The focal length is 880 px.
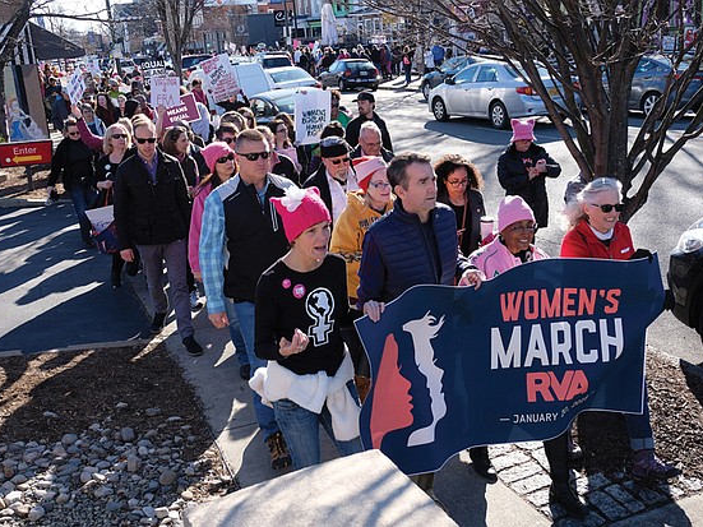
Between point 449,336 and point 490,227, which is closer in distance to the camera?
point 449,336

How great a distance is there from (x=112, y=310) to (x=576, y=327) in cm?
579

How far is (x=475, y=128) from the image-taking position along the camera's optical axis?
23.1 meters

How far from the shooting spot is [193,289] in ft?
30.3

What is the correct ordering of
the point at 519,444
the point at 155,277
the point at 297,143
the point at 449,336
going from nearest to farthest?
1. the point at 449,336
2. the point at 519,444
3. the point at 155,277
4. the point at 297,143

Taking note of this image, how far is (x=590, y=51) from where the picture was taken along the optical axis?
5.76 metres

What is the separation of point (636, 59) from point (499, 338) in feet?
7.26

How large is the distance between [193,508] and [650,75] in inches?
800

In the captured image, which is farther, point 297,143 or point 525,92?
point 525,92

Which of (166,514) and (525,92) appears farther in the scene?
(525,92)

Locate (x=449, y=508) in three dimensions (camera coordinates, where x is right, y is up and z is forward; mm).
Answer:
(535, -1334, 4792)

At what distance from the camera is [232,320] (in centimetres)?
686

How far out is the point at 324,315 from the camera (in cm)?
430

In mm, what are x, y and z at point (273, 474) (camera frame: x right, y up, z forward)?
(-467, -1262, 5286)

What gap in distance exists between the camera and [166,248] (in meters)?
7.91

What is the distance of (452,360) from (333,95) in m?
8.45

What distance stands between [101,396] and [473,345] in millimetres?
3312

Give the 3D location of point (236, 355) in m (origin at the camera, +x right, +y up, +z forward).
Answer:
(-0.96, -0.77, 7.35)

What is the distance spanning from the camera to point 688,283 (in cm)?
658

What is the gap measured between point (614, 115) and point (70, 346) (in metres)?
5.04

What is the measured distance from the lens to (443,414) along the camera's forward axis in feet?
14.6

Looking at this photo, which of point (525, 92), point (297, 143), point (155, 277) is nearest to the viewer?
point (155, 277)

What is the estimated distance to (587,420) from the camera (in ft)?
18.5
